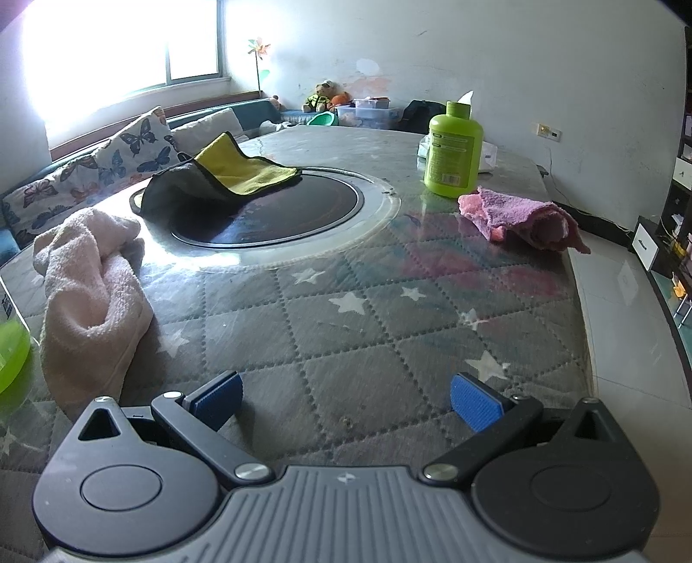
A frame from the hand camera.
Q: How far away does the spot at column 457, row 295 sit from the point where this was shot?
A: about 0.21 metres
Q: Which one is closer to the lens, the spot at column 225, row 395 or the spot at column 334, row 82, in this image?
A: the spot at column 225, row 395
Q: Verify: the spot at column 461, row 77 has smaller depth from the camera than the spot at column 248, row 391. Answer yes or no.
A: no
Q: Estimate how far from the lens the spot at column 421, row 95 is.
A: about 1.90 metres
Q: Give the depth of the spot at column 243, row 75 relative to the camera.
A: about 2.38 metres
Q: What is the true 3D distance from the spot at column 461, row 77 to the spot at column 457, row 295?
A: about 2.23 metres
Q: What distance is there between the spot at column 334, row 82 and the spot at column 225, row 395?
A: about 2.68 metres
